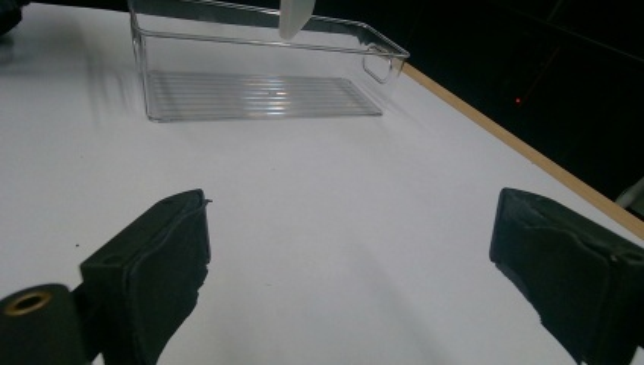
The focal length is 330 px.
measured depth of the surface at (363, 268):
21.0 centimeters
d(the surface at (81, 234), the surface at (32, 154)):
8.4 centimeters
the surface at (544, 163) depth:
44.7 centimeters
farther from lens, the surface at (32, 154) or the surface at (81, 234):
the surface at (32, 154)
